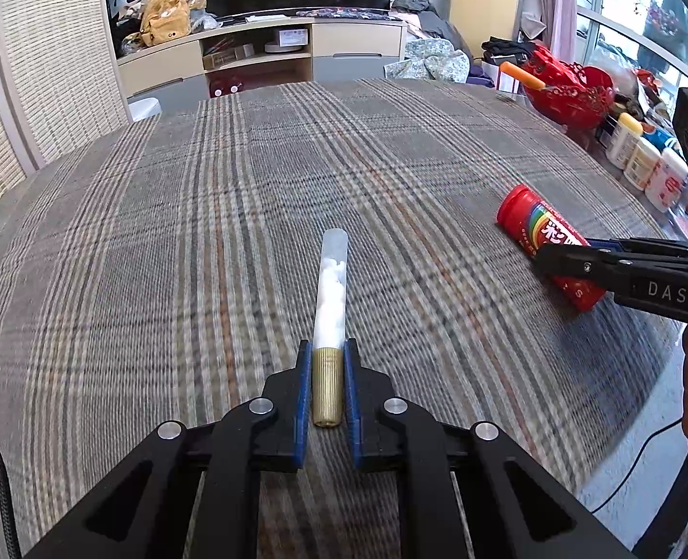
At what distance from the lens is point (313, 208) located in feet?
0.615

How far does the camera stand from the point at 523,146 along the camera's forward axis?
286 millimetres

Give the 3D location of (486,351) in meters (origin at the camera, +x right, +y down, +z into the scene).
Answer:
(0.070, 0.035, 0.131)

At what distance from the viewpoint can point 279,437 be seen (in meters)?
0.065

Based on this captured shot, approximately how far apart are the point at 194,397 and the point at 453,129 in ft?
1.116

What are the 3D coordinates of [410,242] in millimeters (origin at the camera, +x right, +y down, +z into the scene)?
(39, -22, 173)

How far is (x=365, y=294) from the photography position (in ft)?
0.489

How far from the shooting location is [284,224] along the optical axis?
177 millimetres

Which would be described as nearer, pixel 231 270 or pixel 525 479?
pixel 525 479

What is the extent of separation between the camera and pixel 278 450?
6.1 cm

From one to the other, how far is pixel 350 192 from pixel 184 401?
164 millimetres

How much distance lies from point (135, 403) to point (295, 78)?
61.85 inches

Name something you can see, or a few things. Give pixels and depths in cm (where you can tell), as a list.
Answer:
- clear plastic tube [331, 297]
- red candy tube [529, 227]: 16.0 cm
- orange stick [522, 75]: 35.1 cm
- red openwork basket [565, 94]
- yellow bag [164, 19]
- plaid tablecloth [184, 234]: 17.1 cm

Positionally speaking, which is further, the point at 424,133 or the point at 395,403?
the point at 424,133

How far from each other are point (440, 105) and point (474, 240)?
0.893ft

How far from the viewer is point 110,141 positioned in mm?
283

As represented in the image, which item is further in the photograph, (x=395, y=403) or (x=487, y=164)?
(x=487, y=164)

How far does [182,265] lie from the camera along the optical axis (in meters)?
0.156
